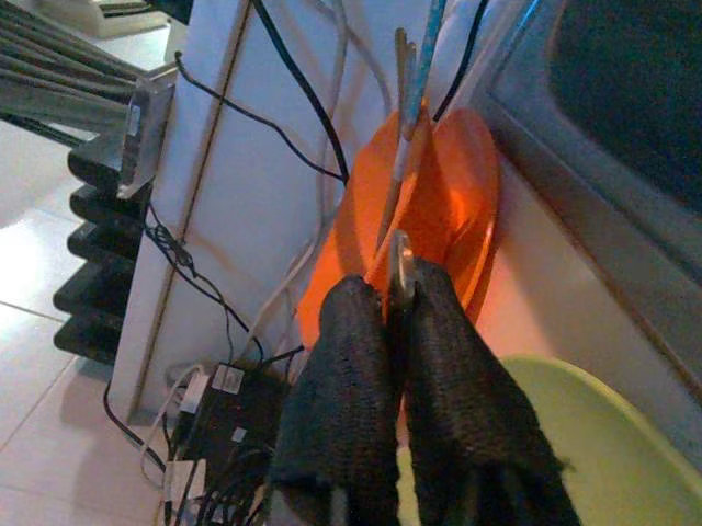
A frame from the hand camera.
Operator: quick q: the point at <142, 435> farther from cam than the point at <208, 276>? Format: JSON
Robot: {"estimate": true}
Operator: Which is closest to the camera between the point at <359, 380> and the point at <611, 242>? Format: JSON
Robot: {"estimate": "point at <359, 380>"}
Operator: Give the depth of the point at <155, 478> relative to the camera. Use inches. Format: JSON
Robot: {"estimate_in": 24.4}
